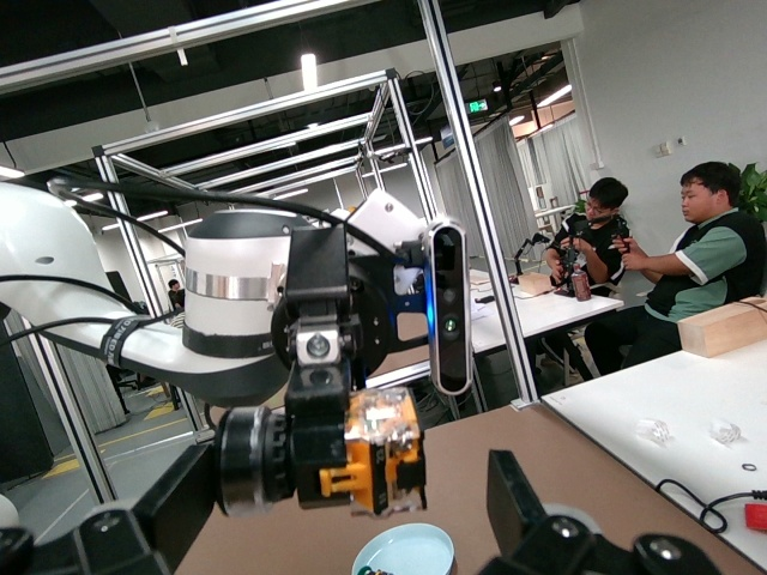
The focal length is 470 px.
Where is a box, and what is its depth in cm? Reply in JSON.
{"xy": [714, 332], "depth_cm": 129.4}
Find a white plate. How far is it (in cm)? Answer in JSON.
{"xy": [414, 548], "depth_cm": 84.9}
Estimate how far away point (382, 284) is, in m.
0.286
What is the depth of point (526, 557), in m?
0.090
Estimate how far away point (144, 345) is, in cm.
38.5
